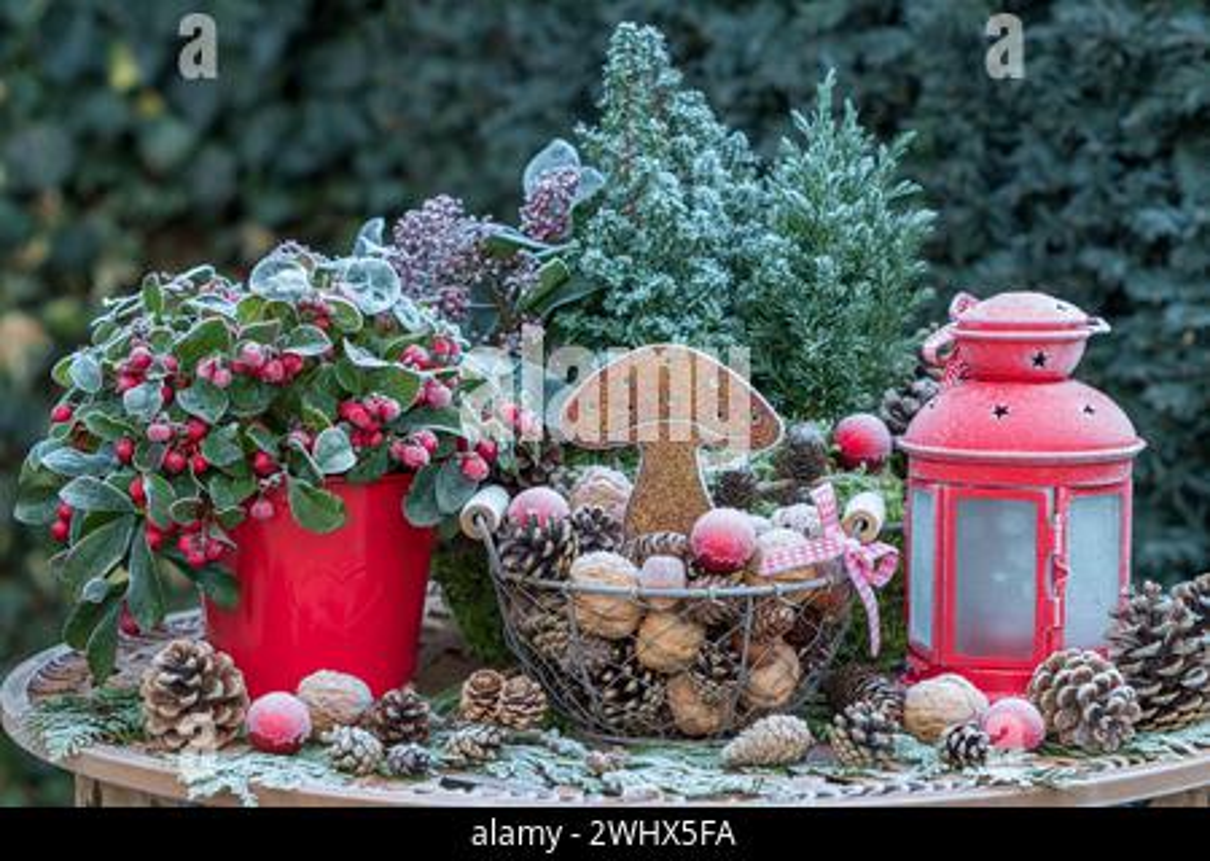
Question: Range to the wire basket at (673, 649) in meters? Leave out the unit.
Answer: 1.47

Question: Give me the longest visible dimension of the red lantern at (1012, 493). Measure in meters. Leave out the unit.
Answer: 0.21

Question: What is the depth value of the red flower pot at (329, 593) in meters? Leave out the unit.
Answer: 1.53

